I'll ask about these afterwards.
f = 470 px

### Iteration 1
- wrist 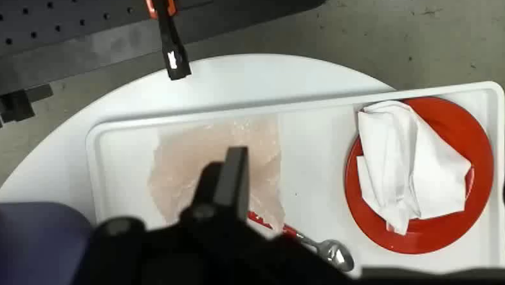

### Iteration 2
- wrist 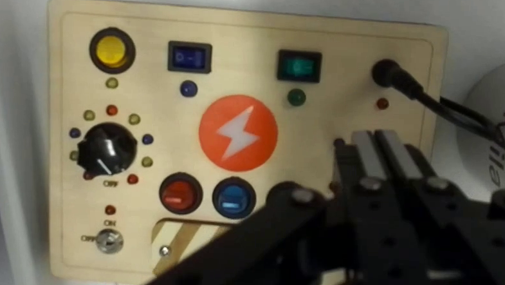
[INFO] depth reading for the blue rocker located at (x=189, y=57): 0.229 m.
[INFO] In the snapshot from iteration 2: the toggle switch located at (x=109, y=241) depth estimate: 0.259 m.
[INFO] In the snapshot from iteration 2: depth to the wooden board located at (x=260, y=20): 0.222 m.
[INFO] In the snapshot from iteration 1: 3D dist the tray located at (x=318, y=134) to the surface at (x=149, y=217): 0.282 m.
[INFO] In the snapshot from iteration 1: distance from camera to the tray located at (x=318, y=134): 0.722 m.
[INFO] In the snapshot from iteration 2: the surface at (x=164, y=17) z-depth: 0.227 m.
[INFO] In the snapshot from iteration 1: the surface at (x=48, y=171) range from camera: 0.713 m.
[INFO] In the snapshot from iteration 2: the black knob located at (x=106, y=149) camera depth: 0.236 m.
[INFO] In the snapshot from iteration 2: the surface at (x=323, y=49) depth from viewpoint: 0.223 m.
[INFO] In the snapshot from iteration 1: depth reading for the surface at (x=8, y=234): 0.600 m.
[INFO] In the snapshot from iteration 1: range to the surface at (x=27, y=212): 0.677 m.
